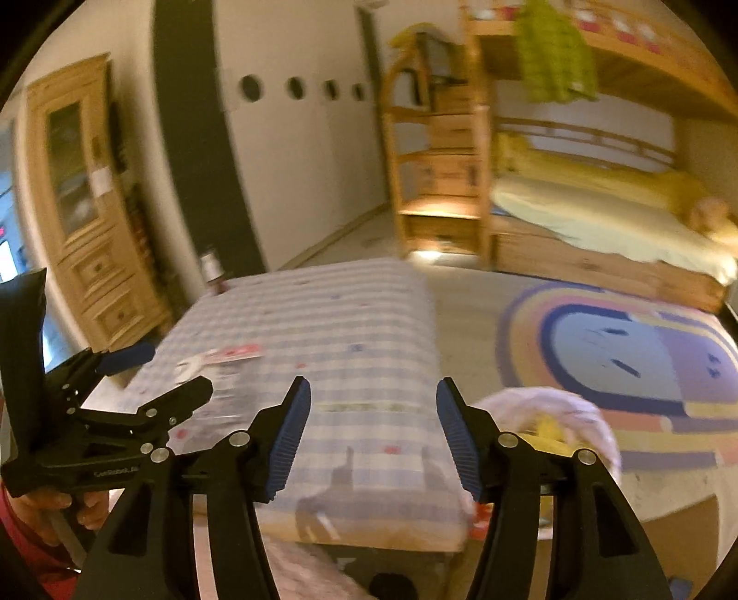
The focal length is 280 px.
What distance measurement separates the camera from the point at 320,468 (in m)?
0.210

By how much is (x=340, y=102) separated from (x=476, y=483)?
2.264 m

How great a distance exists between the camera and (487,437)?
79 mm

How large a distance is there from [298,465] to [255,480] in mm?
175

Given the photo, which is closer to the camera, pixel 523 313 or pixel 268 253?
pixel 523 313

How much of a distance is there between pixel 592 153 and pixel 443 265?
1.895 m

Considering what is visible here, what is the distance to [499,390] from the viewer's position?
736mm

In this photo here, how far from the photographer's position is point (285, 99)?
1.243 m

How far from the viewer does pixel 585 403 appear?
0.352 meters

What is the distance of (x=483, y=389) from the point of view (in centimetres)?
75.5

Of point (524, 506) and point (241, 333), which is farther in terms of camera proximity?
point (241, 333)

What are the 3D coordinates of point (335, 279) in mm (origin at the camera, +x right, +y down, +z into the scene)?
(-66, -61, 498)

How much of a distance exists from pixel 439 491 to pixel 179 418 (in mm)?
196

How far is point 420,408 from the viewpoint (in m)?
0.264

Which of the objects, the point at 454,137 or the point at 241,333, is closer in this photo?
the point at 241,333

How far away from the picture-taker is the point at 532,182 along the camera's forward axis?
134.1 cm

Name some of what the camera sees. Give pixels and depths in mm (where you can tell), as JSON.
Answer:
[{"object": "wooden cabinet", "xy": [92, 222]}, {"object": "wrapper", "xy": [222, 358], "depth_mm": 355}, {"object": "bag", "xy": [563, 425], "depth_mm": 384}]

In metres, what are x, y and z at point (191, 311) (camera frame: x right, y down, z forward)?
(-0.372, -0.006, 0.498)
